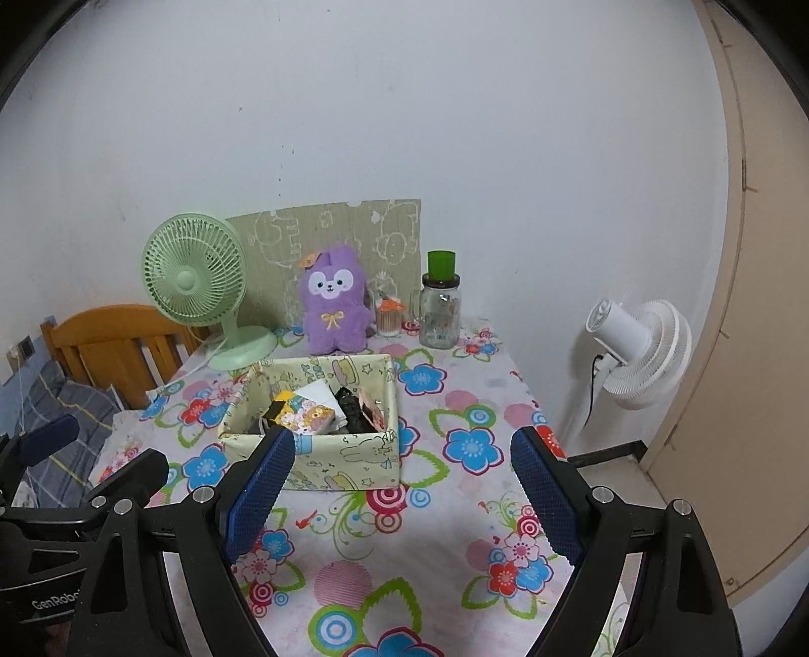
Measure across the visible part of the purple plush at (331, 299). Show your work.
Real size ≈ 12.6 cm
Edges: (302, 303), (363, 296)
Size in pixels = √((363 − 302)² + (303 − 296)²) = 61 px
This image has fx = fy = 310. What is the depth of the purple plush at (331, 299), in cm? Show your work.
Depth = focal length × real size ÷ size in pixels = 310 × 12.6 ÷ 61 = 64.0 cm
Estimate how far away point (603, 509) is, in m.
0.06
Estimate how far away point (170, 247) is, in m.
0.40
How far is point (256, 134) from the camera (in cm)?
50.2
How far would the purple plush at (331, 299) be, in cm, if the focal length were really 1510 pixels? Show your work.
Depth = focal length × real size ÷ size in pixels = 1510 × 12.6 ÷ 61 = 311.9 cm
